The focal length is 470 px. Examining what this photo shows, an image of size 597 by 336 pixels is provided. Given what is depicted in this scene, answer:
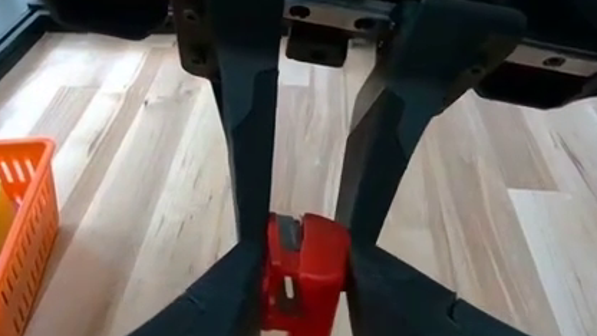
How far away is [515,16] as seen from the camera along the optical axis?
0.125 m

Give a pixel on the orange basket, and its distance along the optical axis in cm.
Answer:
[16,262], 20.5 cm

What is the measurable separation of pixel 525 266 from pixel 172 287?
19.5 cm

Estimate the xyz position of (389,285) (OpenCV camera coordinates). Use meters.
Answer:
(0.016, 0.020, 0.081)

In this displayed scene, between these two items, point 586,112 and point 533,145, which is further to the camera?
point 586,112

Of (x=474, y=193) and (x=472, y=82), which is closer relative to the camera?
(x=472, y=82)

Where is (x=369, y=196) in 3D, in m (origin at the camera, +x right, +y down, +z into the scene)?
(0.019, 0.008, 0.126)

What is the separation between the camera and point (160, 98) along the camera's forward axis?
1.278 feet

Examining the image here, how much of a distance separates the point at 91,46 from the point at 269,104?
40.8 cm

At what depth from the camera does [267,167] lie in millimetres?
121

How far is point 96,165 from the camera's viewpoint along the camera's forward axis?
321 mm

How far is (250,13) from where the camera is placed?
12.2cm

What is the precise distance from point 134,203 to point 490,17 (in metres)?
0.239

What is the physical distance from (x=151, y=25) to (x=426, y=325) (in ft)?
0.462

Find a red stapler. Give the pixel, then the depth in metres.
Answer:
(300, 280), 0.095 metres

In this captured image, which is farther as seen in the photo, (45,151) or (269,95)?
(45,151)

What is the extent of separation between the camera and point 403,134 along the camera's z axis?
127mm

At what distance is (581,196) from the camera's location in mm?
309

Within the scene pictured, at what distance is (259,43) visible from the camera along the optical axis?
0.125 meters
